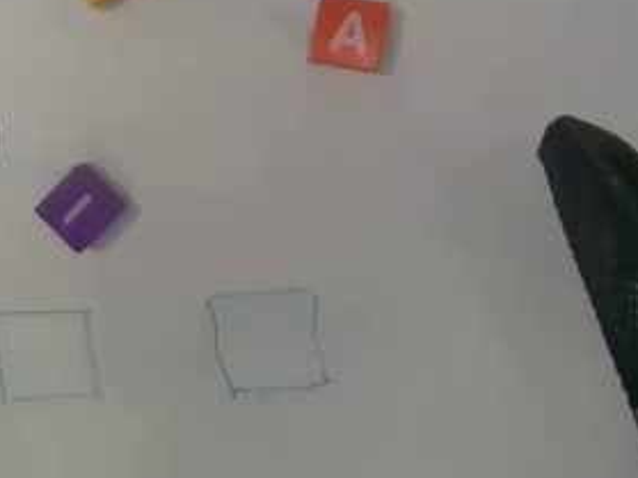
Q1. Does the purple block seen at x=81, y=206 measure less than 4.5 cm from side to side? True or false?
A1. True.

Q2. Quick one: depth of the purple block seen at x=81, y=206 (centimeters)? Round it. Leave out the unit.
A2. 34

